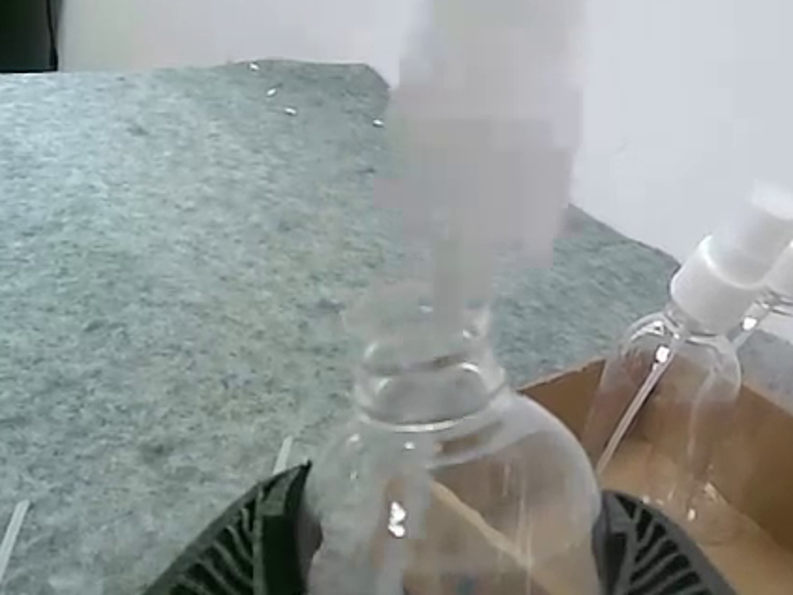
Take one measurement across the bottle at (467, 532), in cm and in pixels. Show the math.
True size ≈ 4.0 cm
Edge pixels: (322, 536), (593, 529)
Size in the image = sqrt((593 - 322)^2 + (536 - 529)^2) = 271 px
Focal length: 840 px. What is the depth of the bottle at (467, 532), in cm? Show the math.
Depth = focal length * true size / size in the image = 840 * 4.0 / 271 = 12.4 cm
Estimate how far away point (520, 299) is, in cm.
47.0
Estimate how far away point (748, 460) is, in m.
0.334
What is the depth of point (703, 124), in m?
0.521
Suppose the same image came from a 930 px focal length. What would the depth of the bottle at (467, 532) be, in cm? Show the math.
Depth = focal length * true size / size in the image = 930 * 4.0 / 271 = 13.7 cm
